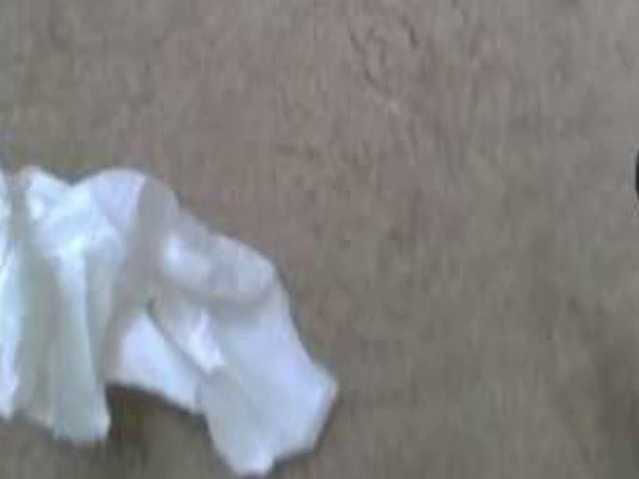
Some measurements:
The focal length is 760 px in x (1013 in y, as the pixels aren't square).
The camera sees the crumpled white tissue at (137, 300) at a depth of 15 cm.
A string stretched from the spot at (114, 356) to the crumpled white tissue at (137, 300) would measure 1 cm.
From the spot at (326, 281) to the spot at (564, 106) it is 7 cm.
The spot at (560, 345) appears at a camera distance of 17 cm.
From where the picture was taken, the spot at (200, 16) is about 18 cm away.
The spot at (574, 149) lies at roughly 18 cm from the camera.
